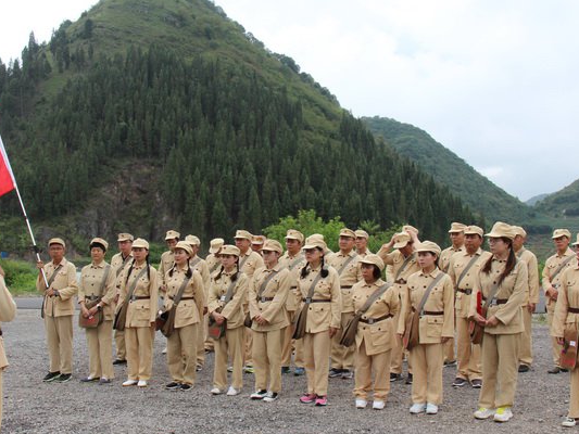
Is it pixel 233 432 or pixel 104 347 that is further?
pixel 104 347

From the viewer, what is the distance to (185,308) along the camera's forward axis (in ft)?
29.2

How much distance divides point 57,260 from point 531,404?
740 centimetres

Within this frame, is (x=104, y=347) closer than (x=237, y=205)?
Yes

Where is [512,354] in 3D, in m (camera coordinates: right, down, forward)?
(2.66, 1.65, 7.23)

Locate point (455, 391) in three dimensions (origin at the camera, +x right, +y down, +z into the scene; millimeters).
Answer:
(2463, 2595, 8929)

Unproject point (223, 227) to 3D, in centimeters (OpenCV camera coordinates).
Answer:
(-865, 136, 7704)

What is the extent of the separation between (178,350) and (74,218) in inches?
2844

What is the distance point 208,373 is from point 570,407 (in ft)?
18.8

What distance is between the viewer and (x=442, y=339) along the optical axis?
770 centimetres

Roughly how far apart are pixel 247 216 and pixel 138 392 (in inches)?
2729

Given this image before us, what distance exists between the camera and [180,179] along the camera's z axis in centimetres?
7920

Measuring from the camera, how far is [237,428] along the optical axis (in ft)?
22.0

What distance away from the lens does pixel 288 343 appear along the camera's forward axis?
32.5 feet

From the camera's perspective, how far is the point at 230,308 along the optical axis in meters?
8.80

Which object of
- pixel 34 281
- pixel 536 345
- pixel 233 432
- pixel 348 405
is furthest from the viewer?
pixel 34 281

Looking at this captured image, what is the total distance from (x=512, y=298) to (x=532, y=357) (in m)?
4.56

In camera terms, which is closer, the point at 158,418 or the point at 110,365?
the point at 158,418

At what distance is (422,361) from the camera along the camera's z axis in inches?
305

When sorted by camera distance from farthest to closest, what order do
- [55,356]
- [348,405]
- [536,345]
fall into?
1. [536,345]
2. [55,356]
3. [348,405]

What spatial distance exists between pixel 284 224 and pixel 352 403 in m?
26.8

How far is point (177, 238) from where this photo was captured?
11118 mm

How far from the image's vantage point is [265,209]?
79.0m
